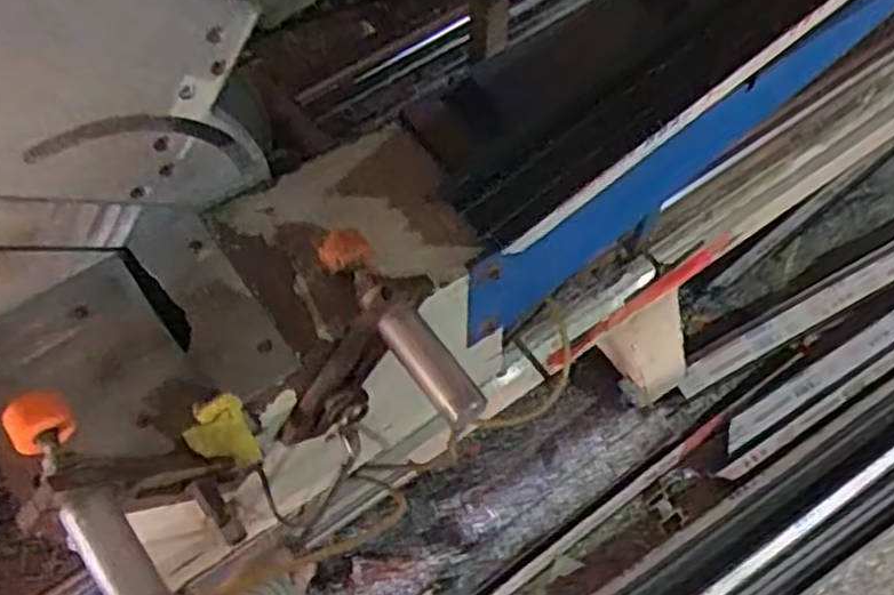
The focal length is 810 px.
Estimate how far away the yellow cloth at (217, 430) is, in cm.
61.4
